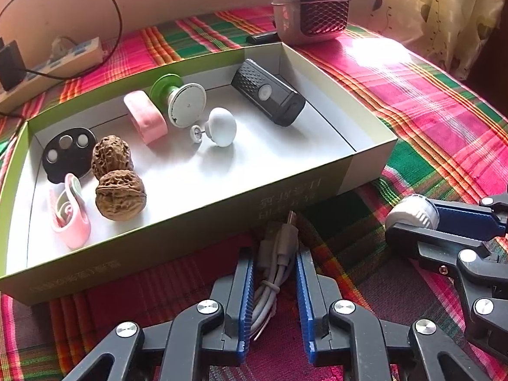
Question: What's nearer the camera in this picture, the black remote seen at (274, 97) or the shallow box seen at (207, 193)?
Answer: the shallow box

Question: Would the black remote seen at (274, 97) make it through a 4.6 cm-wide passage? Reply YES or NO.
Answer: YES

